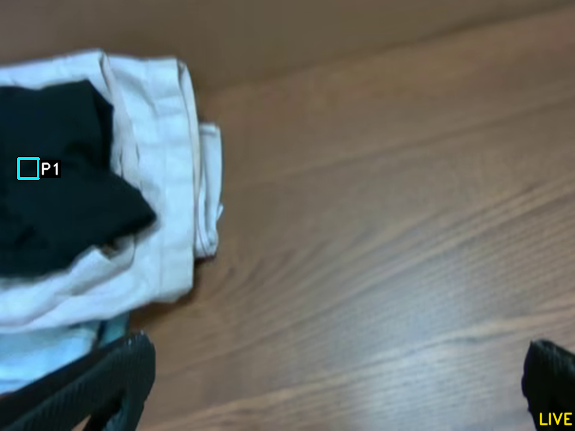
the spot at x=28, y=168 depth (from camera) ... 0.31 m
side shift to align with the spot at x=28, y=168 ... 0.25 m left
